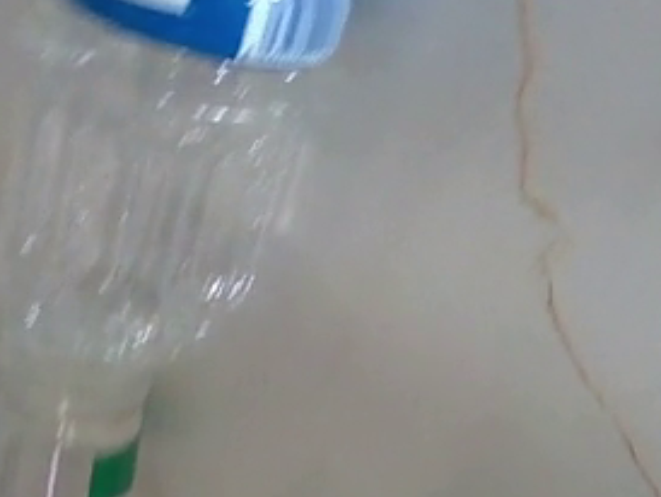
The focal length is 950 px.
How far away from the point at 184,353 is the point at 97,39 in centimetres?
10.9

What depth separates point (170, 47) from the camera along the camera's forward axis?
173 mm

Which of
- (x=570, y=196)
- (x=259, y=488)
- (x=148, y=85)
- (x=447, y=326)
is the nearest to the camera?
(x=148, y=85)

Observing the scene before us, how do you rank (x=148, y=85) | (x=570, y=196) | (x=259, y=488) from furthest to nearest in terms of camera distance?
(x=259, y=488) > (x=570, y=196) > (x=148, y=85)

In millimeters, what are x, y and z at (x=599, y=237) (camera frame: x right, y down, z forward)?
(57, -2, 201)

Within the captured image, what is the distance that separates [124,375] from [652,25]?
14.4cm

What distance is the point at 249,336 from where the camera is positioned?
0.252 metres

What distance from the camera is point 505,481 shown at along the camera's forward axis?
0.225 m

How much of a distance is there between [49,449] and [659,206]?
156 millimetres

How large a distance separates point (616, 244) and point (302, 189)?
0.076 metres

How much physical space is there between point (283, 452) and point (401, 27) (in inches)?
4.57

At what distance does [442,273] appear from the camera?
0.724ft

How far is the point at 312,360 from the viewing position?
24.4 cm

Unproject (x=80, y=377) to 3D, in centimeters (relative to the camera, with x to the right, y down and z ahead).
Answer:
(-6.1, 3.2, 22.9)

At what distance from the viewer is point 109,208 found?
0.623 feet

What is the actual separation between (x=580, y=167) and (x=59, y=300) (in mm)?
113

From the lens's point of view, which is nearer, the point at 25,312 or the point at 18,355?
the point at 25,312

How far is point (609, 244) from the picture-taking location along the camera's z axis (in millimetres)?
201

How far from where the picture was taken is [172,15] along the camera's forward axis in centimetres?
16.9

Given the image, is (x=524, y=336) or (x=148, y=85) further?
(x=524, y=336)

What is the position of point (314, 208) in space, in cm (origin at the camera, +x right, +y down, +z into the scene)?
(-0.4, -0.9, 23.4)

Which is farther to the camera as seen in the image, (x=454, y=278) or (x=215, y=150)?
(x=454, y=278)

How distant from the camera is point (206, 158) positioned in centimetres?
18.7
